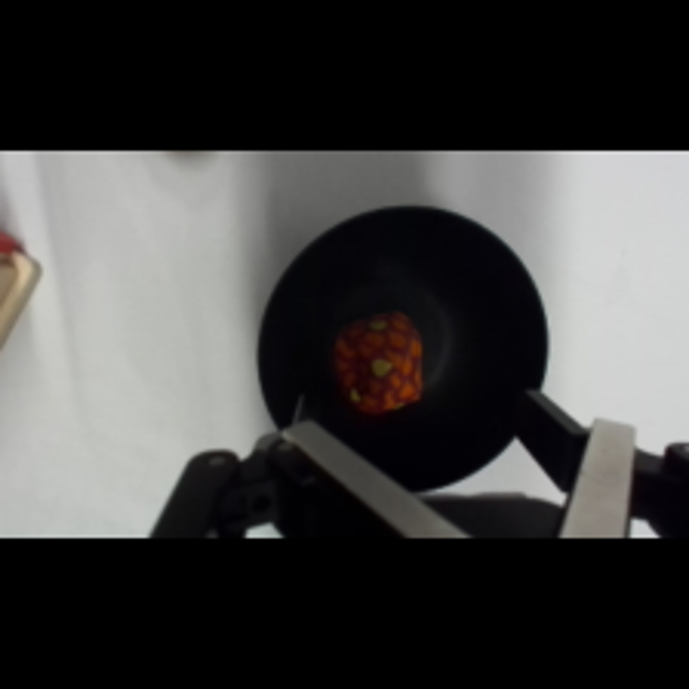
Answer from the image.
Q: Point (x=278, y=315) or point (x=453, y=173): which one is farther away from the camera?
A: point (x=453, y=173)
Q: How far is the red ball @ (x=379, y=367) from where the picture was taken, in millimetres?
A: 245 mm
Q: please estimate depth for point (x=216, y=201)
(Unit: millimetres)
A: 252 mm
